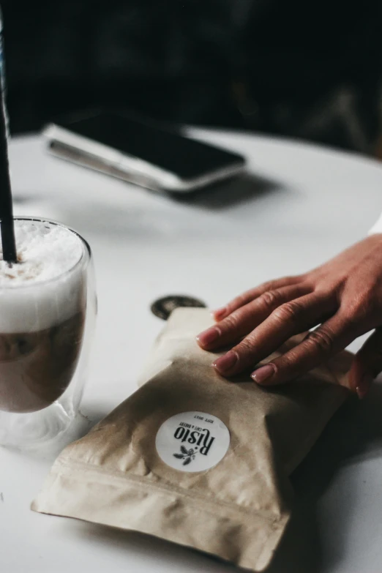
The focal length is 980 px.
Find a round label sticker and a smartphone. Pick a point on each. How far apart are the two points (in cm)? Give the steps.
Round label sticker: at (192, 441), depth ≈ 43.4 cm
Smartphone: at (141, 153), depth ≈ 65.4 cm
Difference in the image plane ≈ 16.1 cm
Depth difference = 65.4 - 43.4 = 22.0 cm
Total distance = √(difference in the image plane² + depth difference²) = √(16.1² + 22.0²) = 27.3 cm
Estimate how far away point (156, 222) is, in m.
0.616
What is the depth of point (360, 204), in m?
0.648
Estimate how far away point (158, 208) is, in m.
0.633
